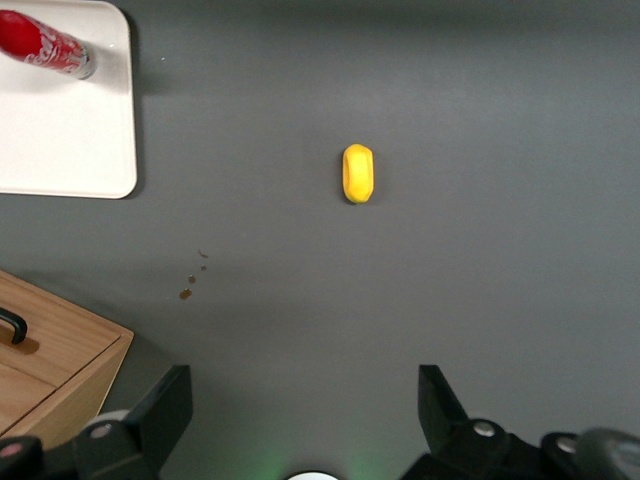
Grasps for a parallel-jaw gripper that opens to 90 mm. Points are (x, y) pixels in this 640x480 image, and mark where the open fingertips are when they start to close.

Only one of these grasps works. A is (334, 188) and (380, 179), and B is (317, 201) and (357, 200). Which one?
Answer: A

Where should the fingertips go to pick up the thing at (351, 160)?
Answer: [[336, 174], [377, 173]]

